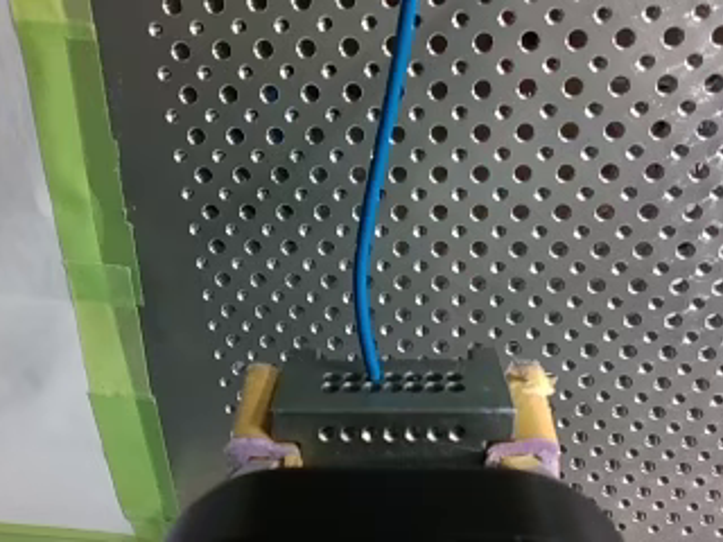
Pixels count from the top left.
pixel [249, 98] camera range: 13 inches
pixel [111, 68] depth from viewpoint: 13 inches
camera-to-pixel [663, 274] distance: 13 inches
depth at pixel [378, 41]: 12 inches
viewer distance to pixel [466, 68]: 12 inches
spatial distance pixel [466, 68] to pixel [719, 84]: 4 inches
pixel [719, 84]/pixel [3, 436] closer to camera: pixel [719, 84]
